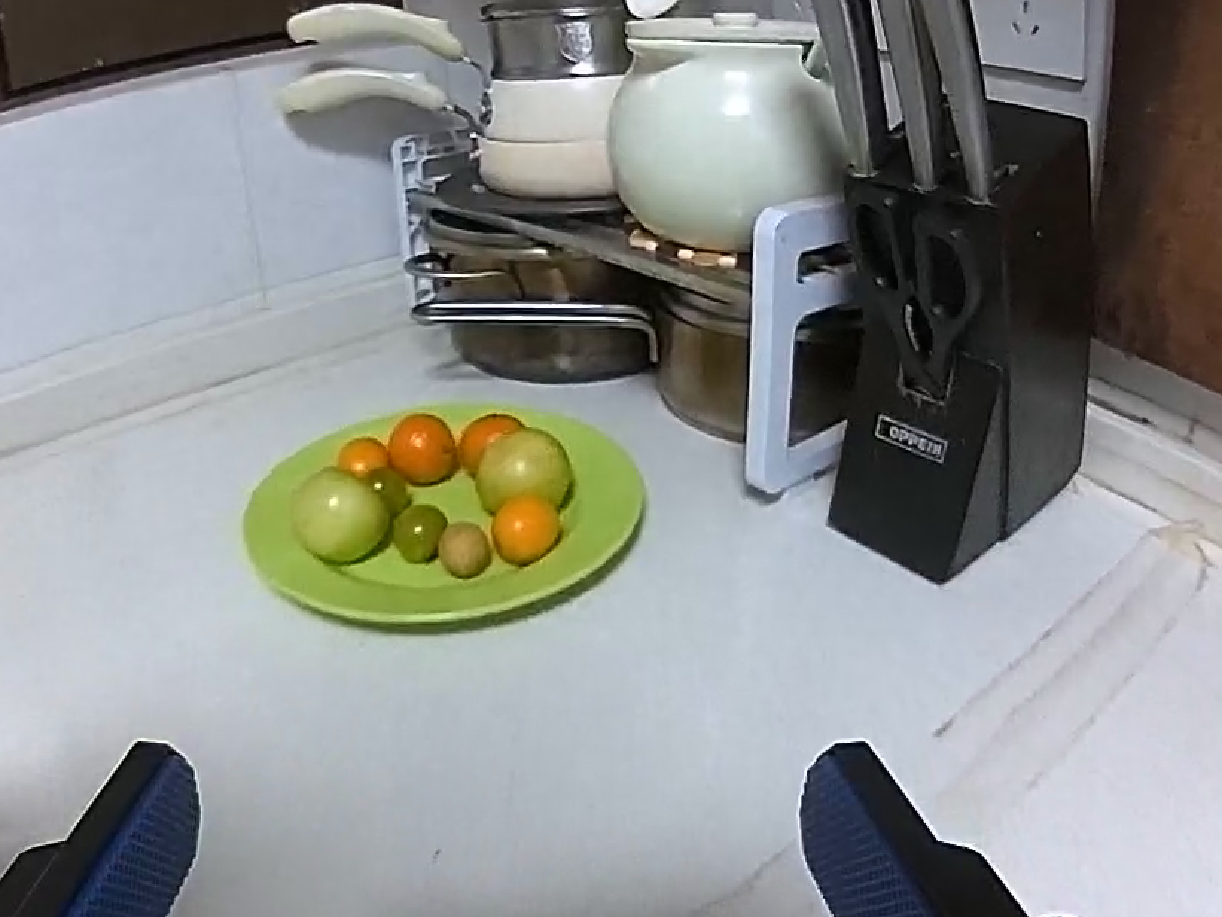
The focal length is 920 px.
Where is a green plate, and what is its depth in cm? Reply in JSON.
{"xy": [383, 590], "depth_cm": 44.9}
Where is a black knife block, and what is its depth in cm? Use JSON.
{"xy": [945, 475], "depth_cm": 41.4}
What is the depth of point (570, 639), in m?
0.425
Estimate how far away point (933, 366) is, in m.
0.399
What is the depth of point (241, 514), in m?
0.542
